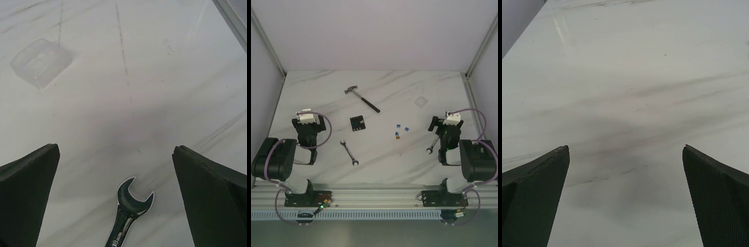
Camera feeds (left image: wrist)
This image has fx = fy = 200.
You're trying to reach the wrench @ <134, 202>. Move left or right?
Right.
